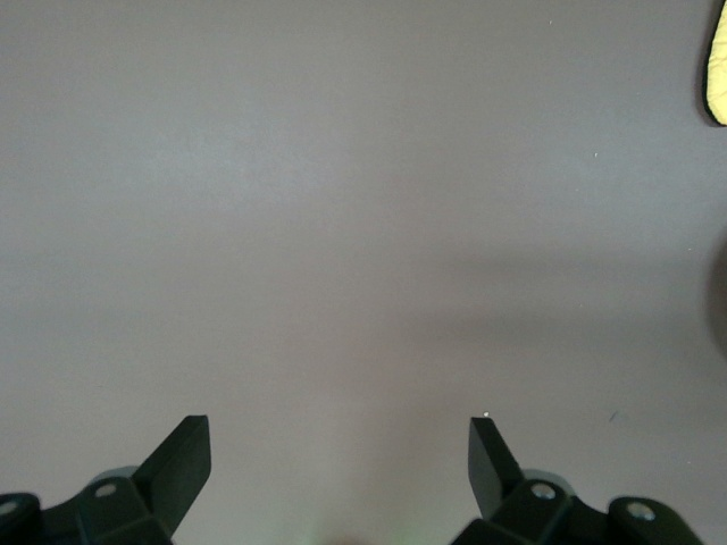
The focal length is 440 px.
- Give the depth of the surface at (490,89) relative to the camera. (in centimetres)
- 57.5 centimetres
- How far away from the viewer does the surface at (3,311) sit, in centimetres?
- 64.4 centimetres
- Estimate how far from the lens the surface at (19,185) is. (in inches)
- 24.1 inches
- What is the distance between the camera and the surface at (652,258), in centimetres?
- 60.8 centimetres
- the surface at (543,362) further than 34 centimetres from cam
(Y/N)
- Y
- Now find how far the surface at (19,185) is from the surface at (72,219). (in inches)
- 3.3 inches
